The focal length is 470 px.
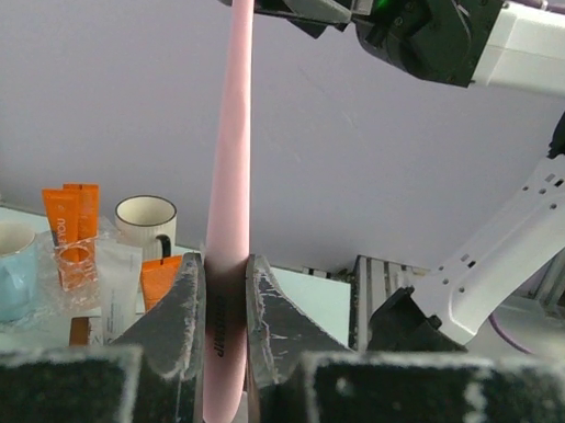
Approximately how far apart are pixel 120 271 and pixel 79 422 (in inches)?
18.04

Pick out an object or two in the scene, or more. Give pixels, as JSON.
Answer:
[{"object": "mugs", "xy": [146, 223]}]

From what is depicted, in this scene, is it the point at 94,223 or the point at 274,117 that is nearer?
the point at 94,223

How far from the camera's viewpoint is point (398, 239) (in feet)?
2.684

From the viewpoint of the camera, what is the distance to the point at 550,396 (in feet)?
0.109

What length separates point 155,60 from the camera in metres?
0.733

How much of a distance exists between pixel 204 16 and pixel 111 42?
161 millimetres

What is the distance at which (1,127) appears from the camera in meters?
0.821

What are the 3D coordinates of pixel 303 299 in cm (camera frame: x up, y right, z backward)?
(-13.3, 2.9, -72.0)

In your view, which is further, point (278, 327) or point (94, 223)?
point (94, 223)

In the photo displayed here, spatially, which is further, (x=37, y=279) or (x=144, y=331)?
(x=37, y=279)

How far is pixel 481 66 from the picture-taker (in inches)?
12.54

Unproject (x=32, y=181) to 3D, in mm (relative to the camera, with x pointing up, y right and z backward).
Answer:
(58, -482, -864)

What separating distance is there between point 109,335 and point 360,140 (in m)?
0.469

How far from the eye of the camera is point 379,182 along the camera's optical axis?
777mm

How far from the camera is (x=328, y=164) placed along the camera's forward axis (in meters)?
0.775

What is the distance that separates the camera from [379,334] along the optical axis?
0.496 meters

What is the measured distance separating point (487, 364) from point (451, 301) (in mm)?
449
